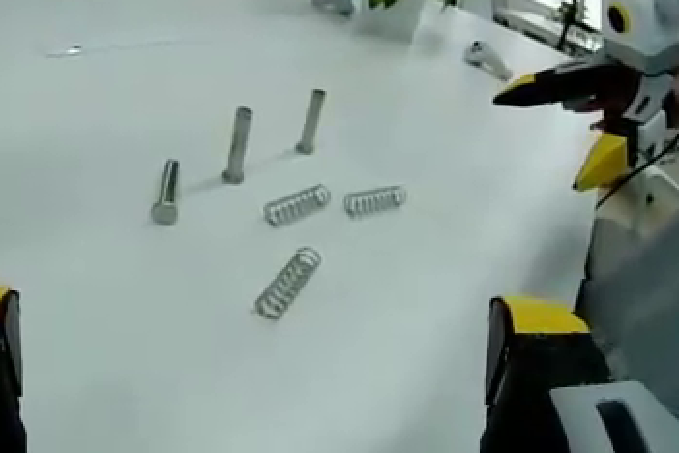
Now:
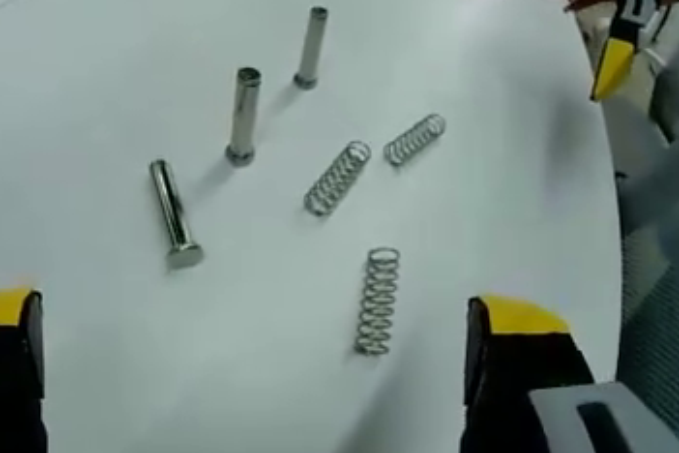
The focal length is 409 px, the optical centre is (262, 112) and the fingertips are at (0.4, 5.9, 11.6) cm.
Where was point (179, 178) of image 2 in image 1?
[181, 175]
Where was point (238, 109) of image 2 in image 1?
[235, 142]
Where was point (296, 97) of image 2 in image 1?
[292, 157]
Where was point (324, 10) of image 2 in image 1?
[323, 92]
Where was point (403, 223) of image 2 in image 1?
[337, 249]
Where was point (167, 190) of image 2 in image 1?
[170, 178]
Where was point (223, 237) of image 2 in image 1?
[197, 219]
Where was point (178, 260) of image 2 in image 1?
[159, 214]
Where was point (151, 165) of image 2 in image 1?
[168, 161]
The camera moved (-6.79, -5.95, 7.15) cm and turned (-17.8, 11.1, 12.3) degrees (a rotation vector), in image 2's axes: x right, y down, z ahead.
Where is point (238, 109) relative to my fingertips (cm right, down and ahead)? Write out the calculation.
In image 1: (235, 142)
Lens distortion: small
With the camera's turn undone = (235, 142) rotated by (17.8, -11.1, -12.3) degrees = (145, 27)
Shift in x = 145 - 238 = -93 px
Pixels from centre = 145 - 262 = -117 px
Depth = (focal length * move right - pixels from centre * move ahead) / shift = (409 * (-6.79) - (-117) * 7.15) / (-93) = (-2777.11 - (-836.55)) / (-93) = -1940.56 / (-93) = 20.9 cm
Right of the camera = (x - centre x) * depth / focal length = (238 - 262) * 20.9 / 409 = -1.2 cm
Down from the camera = (y - centre y) * depth / focal length = (109 - 112) * 20.9 / 409 = -0.2 cm
From the fingertips = (right, down, depth) - fingertips = (-1.2, -0.2, 20.9) - (0.4, 5.9, 11.6) = (-1.6, -6.1, 9.3) cm
Would the fingertips close on that exact spot? no
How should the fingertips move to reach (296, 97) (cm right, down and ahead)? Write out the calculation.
In image 1: (292, 157)
Lens distortion: small
With the camera's turn undone = (292, 157) rotated by (17.8, -11.1, -12.3) degrees = (207, 30)
Shift in x = 207 - 296 = -89 px
Pixels from centre = 207 - 262 = -55 px
Depth = (focal length * move right - pixels from centre * move ahead) / shift = (409 * (-6.79) - (-55) * 7.15) / (-89) = (-2777.11 - (-393.25)) / (-89) = -2383.86 / (-89) = 26.8 cm
Right of the camera = (x - centre x) * depth / focal length = (296 - 262) * 26.8 / 409 = 2.2 cm
Down from the camera = (y - centre y) * depth / focal length = (97 - 112) * 26.8 / 409 = -1.0 cm
From the fingertips = (right, down, depth) - fingertips = (2.2, -1.0, 26.8) - (0.4, 5.9, 11.6) = (1.8, -6.9, 15.2) cm
Would the fingertips close on that exact spot? no
